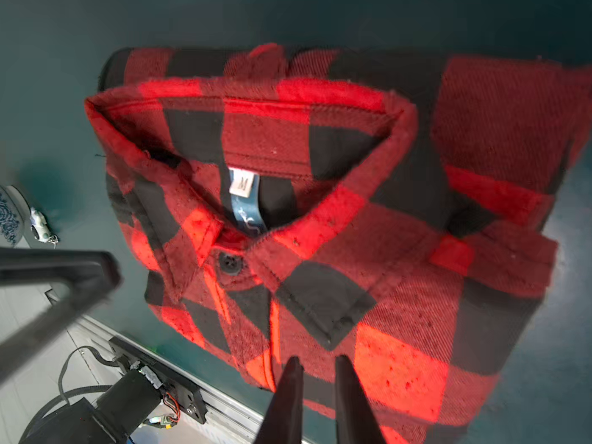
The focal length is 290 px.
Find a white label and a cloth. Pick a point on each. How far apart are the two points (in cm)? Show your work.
White label: at (243, 176), depth: about 12.8 cm
Cloth: at (410, 157), depth: about 8.9 cm
Offset across the image: about 6.1 cm
Depth offset = 12.8 - 8.9 = 3.9 cm
Total distance = sqrt(offset across the image^2 + depth offset^2) = sqrt(6.1^2 + 3.9^2) = 7.2 cm
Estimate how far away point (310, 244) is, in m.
0.108
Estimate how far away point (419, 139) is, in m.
0.088
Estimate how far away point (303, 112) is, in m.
0.105
